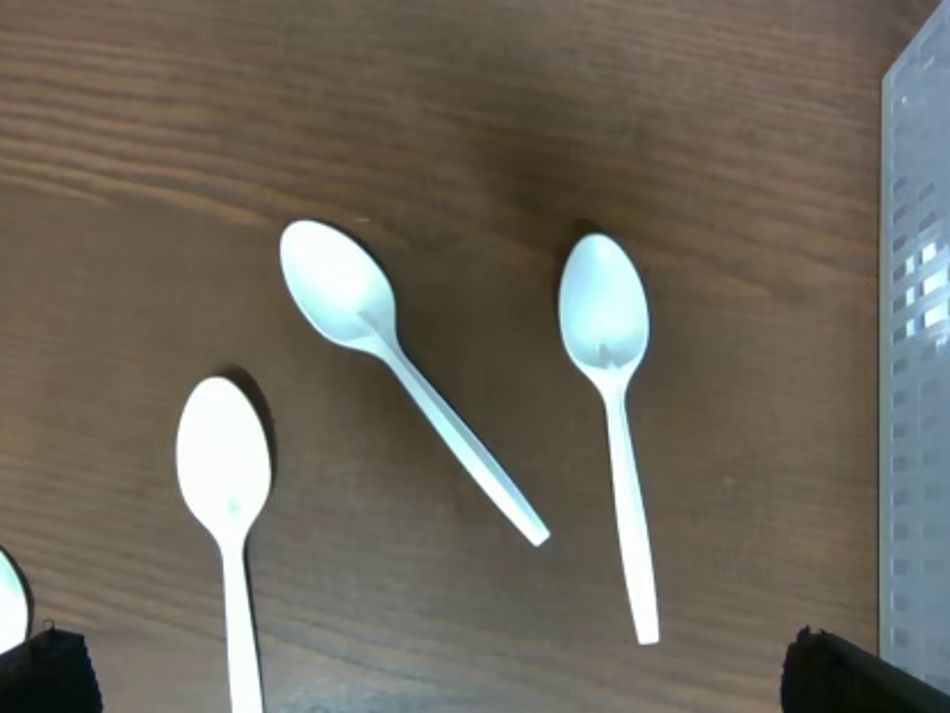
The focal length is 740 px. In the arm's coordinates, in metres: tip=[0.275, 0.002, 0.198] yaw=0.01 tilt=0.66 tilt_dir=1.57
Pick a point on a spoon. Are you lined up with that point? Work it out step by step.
Spoon: pixel (602, 297)
Where the gripper would land if lowered straight down: (422, 601)
Error right in the picture ≈ 0.074 m
Error up in the picture ≈ 0.126 m
Picture right, in the arm's axes = (cos(yaw), sin(yaw)) = (cos(0.01), sin(0.01)) = (1.000, 0.010)
Picture up, in the arm's axes = (-sin(yaw), cos(yaw)) = (-0.010, 1.000)
Move = error right × picture right + error up × picture up = 0.074 × (1.000, 0.010) + 0.126 × (-0.010, 1.000) = (0.073, 0.127) m
Goal = tip + move = (0.275, 0.002) + (0.073, 0.127) = (0.348, 0.129) m
Distance to move = √(0.073² + 0.127²) = 0.146 m
Lined up (within 0.02 m)? 0.146 ≥ 0.02, so no
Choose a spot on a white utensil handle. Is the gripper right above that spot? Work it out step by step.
White utensil handle: pixel (472, 454)
Where the gripper would land if lowered straight down: (422, 601)
Error right in the picture ≈ 0.021 m
Error up in the picture ≈ 0.061 m
Picture right, in the arm's axes = (cos(yaw), sin(yaw)) = (cos(0.01), sin(0.01)) = (1.000, 0.010)
Picture up, in the arm's axes = (-sin(yaw), cos(yaw)) = (-0.010, 1.000)
Move = error right × picture right + error up × picture up = 0.021 × (1.000, 0.010) + 0.061 × (-0.010, 1.000) = (0.020, 0.061) m
Goal = tip + move = (0.275, 0.002) + (0.020, 0.061) = (0.295, 0.063) m
Distance to move = √(0.020² + 0.061²) = 0.064 m
Lined up (within 0.02 m)? 0.064 ≥ 0.02, so no
